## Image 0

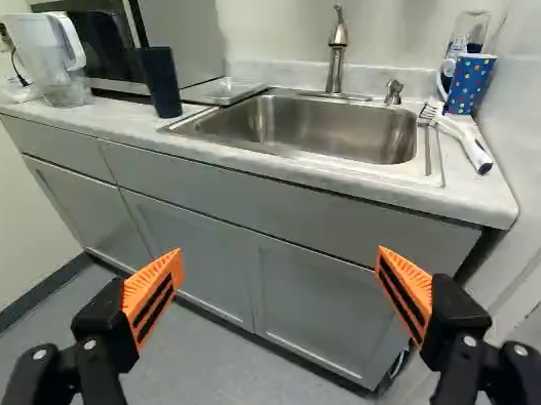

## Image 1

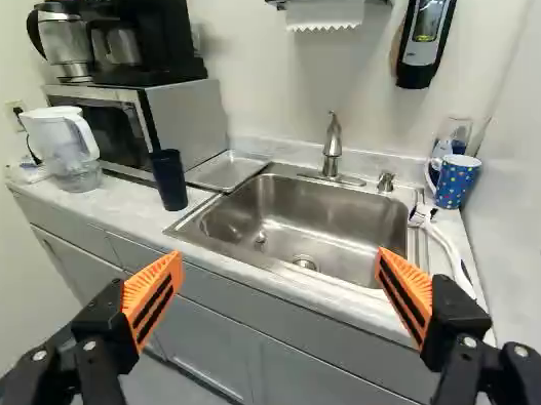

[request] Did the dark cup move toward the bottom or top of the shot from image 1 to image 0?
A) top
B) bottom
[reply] A)
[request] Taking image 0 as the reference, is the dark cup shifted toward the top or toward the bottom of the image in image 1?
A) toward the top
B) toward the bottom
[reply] B)
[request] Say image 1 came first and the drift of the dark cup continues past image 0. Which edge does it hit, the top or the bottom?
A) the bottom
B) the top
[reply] B)
